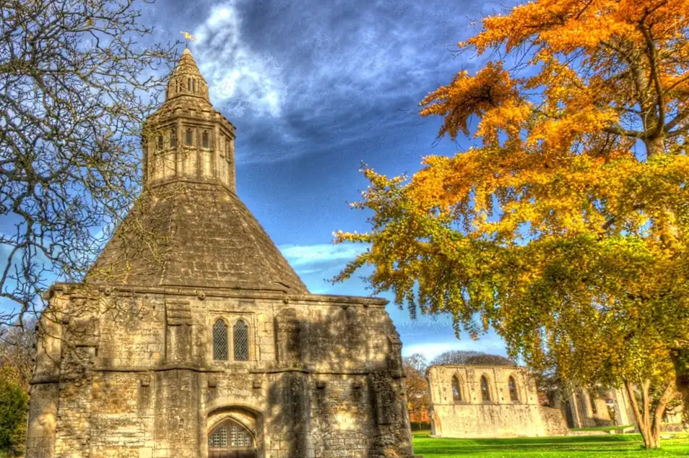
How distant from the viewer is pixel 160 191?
25.6 m

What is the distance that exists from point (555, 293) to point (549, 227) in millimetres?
1566

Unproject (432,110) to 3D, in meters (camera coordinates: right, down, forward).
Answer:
(1.97, -2.97, 15.04)

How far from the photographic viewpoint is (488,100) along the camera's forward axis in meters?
15.0

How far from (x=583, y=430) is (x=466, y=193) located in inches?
2427

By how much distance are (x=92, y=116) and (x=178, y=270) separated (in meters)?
14.2

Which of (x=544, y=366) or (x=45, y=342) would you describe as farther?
(x=45, y=342)

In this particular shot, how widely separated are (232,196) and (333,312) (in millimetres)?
8573

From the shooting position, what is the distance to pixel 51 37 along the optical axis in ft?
24.3

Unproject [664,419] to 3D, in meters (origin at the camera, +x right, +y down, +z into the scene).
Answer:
(24.29, 15.15, 52.52)

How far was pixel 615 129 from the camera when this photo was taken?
575 inches

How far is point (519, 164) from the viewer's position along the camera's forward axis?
14.1m

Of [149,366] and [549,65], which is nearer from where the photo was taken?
[549,65]

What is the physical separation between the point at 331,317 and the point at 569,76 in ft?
38.7

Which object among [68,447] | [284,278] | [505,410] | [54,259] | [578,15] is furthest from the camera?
[505,410]

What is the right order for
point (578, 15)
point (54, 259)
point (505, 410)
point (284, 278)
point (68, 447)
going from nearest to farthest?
point (54, 259) → point (578, 15) → point (68, 447) → point (284, 278) → point (505, 410)

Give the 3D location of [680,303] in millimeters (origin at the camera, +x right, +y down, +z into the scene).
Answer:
(5498, 1273, 11341)

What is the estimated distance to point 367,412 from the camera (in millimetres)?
21486

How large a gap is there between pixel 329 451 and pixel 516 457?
14.7 meters

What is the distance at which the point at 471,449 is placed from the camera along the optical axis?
40.6m

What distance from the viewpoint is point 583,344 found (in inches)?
503

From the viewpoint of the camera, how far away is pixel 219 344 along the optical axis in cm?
2013

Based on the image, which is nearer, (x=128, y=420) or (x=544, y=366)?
(x=544, y=366)
